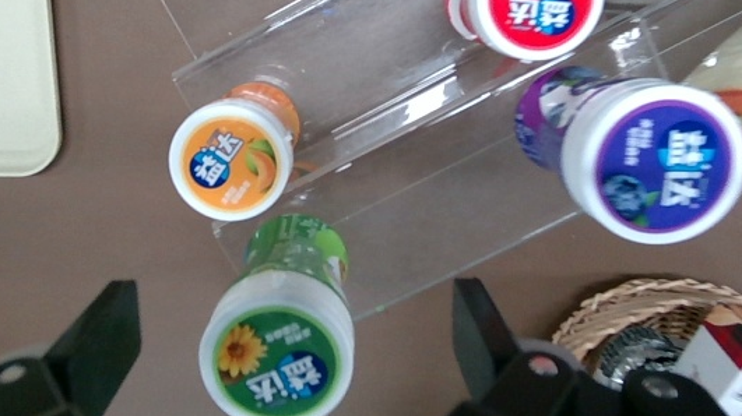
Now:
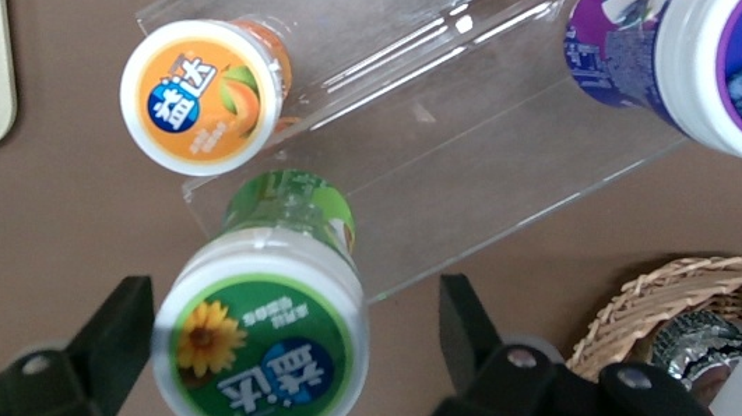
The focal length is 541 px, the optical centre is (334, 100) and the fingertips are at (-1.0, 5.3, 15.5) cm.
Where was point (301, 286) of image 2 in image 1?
[306, 315]
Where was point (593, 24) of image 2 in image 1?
[533, 113]
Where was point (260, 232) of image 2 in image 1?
[277, 275]
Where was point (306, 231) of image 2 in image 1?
[310, 273]
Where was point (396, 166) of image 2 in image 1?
[382, 198]
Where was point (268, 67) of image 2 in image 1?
[283, 139]
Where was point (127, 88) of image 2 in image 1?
[174, 152]
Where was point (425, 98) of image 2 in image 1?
[406, 151]
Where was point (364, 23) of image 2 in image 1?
[360, 85]
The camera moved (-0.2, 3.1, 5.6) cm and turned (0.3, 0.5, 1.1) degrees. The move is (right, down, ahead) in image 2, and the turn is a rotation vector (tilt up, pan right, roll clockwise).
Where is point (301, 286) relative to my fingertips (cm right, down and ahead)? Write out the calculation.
Match in image 1: (306, 315)
Lens distortion: small
With the camera's turn undone = (306, 315) rotated by (-0.3, -0.5, -1.1) degrees = (305, 319)
Shift in y = 319 − 286 = 33 px
Pixels from centre = 319 − 100 = 219 px
Depth = (focal length × move down − pixels from centre × move ahead) ÷ shift = (541 × 3.1 − 219 × 5.6) ÷ 33 = (1677.1 − 1226.4) ÷ 33 = 450.7 ÷ 33 = 13.7 cm
Right of the camera = (x − centre x) × depth ÷ focal length = (301 − 334) × 13.7 ÷ 541 = -0.8 cm
Down from the camera = (y − centre y) × depth ÷ focal length = (286 − 100) × 13.7 ÷ 541 = 4.7 cm
Offset = (right, down, depth) − fingertips = (-0.8, 4.7, 13.7) − (-1.0, 5.3, 15.5) = (0.2, -0.6, -1.8) cm
Would the fingertips close on that exact spot? yes
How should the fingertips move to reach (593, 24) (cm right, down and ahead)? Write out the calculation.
Match in image 1: (533, 113)
Lens distortion: small
With the camera's turn undone = (533, 113) rotated by (-0.3, -0.5, -1.1) degrees = (528, 112)
Shift in y = 112 − 24 = 88 px
Pixels from centre = 112 − 100 = 12 px
Depth = (focal length × move down − pixels from centre × move ahead) ÷ shift = (541 × 3.1 − 12 × 5.6) ÷ 88 = (1677.1 − 67.2) ÷ 88 = 1609.9 ÷ 88 = 18.3 cm
Right of the camera = (x − centre x) × depth ÷ focal length = (593 − 334) × 18.3 ÷ 541 = 8.8 cm
Down from the camera = (y − centre y) × depth ÷ focal length = (24 − 100) × 18.3 ÷ 541 = -2.6 cm
Offset = (right, down, depth) − fingertips = (8.8, -2.6, 18.3) − (-1.0, 5.3, 15.5) = (9.8, -7.9, 2.8) cm
Would the fingertips close on that exact spot? no
